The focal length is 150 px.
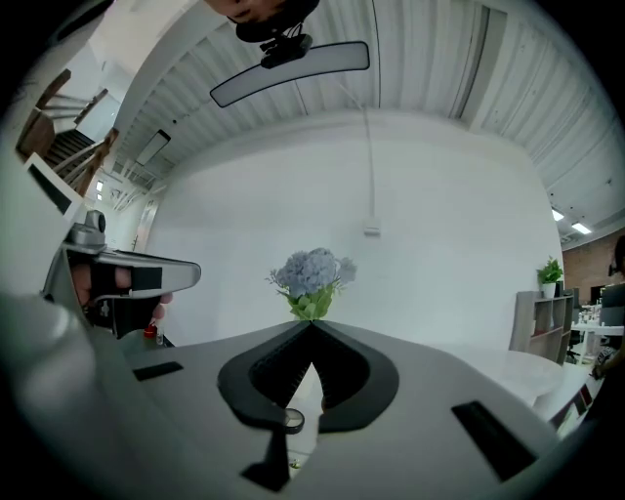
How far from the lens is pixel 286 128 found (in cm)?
122.8

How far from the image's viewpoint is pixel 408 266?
0.67 metres

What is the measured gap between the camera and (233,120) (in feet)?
4.23

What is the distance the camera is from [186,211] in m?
1.34

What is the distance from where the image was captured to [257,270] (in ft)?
2.92

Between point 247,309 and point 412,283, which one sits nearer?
point 412,283

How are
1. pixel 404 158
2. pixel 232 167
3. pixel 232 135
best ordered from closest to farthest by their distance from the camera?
pixel 404 158, pixel 232 167, pixel 232 135

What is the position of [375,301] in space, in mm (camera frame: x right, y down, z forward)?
(308, 263, 672)

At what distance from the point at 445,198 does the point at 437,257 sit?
0.38 metres

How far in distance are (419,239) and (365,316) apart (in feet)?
1.60

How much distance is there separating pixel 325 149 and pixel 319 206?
0.51 meters

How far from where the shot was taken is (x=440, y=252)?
24.98 inches

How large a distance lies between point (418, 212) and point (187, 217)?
2038mm

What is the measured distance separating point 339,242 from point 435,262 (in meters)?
0.52

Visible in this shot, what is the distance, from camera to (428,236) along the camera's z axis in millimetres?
673

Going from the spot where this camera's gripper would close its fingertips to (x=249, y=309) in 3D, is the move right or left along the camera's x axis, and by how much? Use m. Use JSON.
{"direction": "left", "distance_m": 0.385}

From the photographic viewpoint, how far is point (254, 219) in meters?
1.00

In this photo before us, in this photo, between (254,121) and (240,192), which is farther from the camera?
(254,121)

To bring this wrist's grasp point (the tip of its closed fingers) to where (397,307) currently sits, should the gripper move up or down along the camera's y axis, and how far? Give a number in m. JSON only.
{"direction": "down", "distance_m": 0.236}

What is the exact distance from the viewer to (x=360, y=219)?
0.80 meters

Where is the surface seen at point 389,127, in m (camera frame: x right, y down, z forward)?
(0.623, -0.982, 0.928)

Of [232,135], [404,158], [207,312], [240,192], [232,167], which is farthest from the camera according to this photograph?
[232,135]

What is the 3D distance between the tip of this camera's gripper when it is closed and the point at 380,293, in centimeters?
68.4

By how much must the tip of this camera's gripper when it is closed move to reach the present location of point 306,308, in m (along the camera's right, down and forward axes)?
(-0.004, 0.049, 0.133)

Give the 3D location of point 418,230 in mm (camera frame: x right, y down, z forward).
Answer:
(569, -91, 695)

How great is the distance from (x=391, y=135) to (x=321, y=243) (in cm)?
101.8
